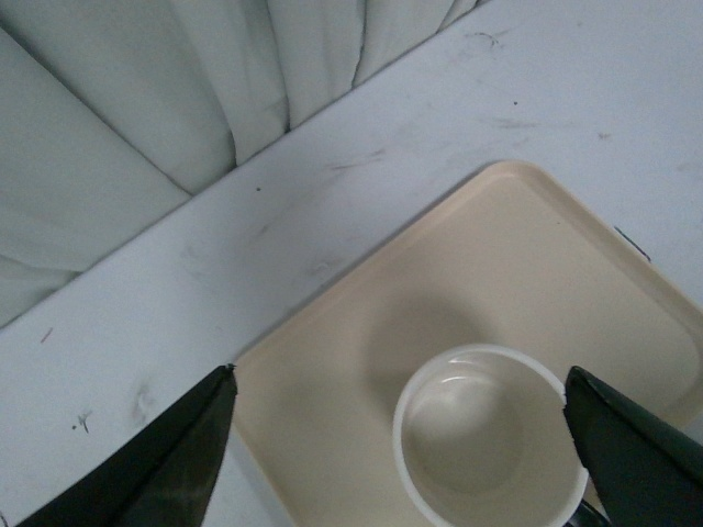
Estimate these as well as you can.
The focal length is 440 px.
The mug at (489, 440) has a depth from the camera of 28 centimeters.
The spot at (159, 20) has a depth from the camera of 22 centimeters.
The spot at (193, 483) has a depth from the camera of 8 centimeters.
